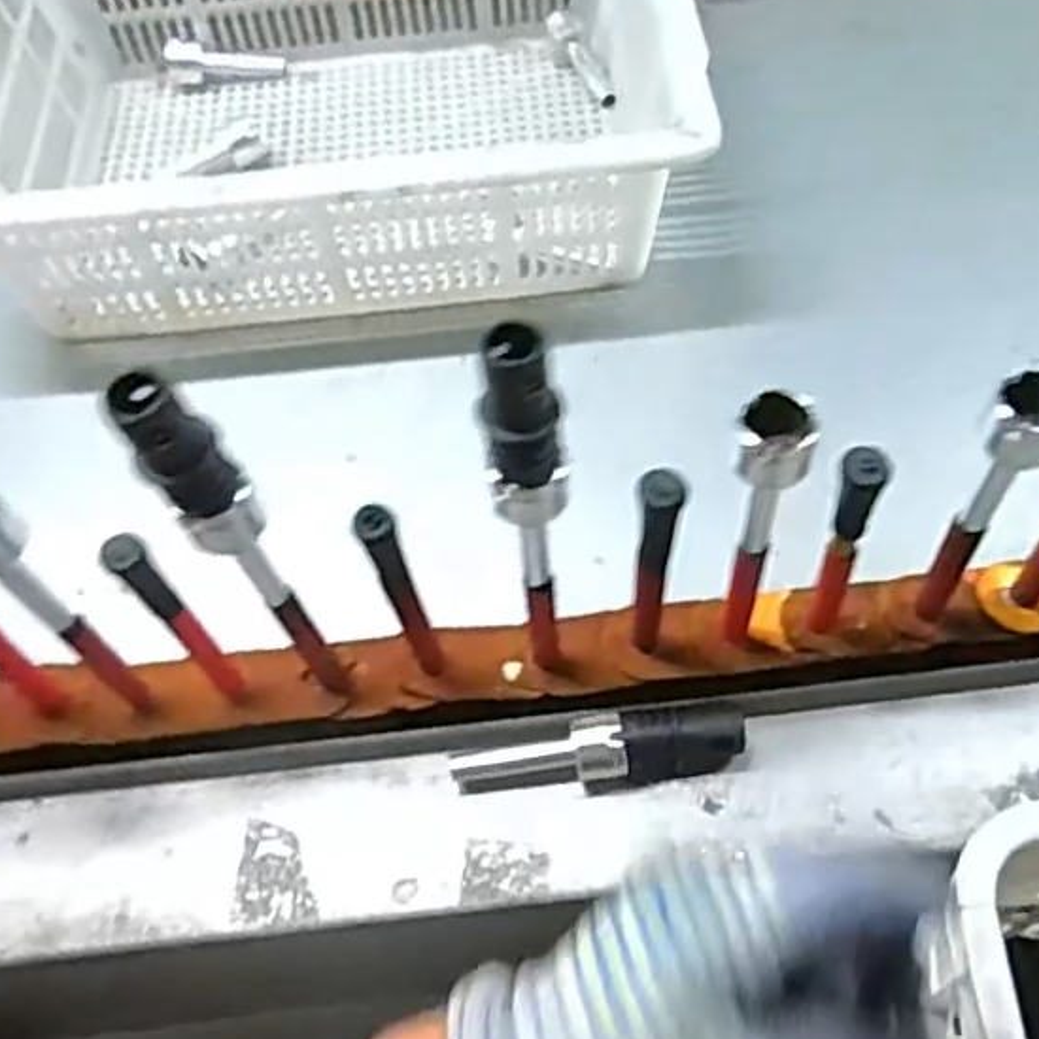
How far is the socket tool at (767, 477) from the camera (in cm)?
51.3
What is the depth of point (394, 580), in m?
0.518
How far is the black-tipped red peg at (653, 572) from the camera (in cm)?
53.0
